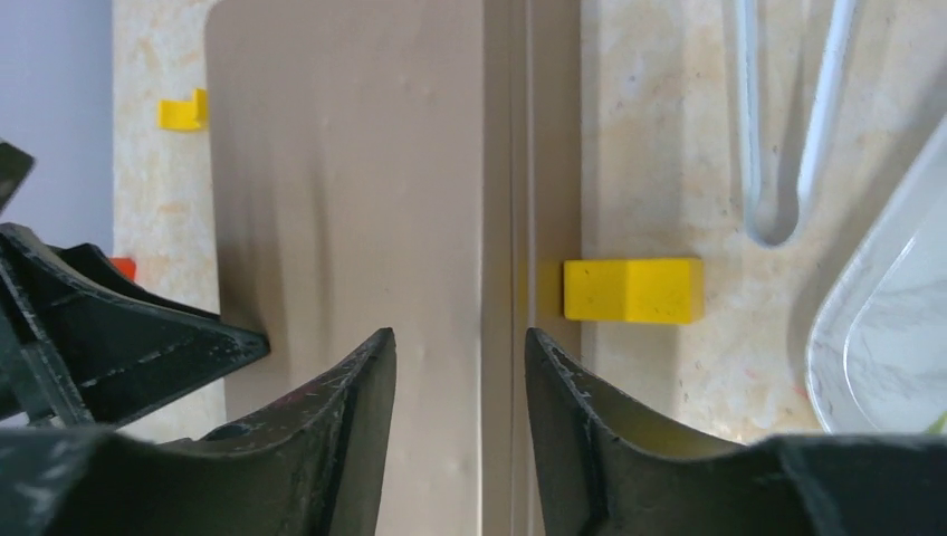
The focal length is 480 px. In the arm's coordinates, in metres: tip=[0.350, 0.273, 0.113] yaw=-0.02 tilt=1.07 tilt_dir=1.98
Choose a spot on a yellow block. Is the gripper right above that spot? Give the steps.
Yellow block: pixel (649, 289)
Spot straight below the gripper: (581, 325)
Offset right in the image ≈ 0.037 m
Offset up in the image ≈ 0.016 m
Image right, in the arm's axes = (cos(yaw), sin(yaw)) = (cos(-0.02), sin(-0.02)) = (1.000, -0.020)
Image up, in the arm's axes = (-sin(yaw), cos(yaw)) = (0.020, 1.000)
Move = offset right × image right + offset up × image up = 0.037 × (1.000, -0.020) + 0.016 × (0.020, 1.000) = (0.037, 0.015) m
Goal = tip + move = (0.350, 0.273) + (0.037, 0.015) = (0.387, 0.288) m
Distance to move = √(0.037² + 0.015²) = 0.040 m
Lined up (within 0.02 m)? 0.040 ≥ 0.02, so no
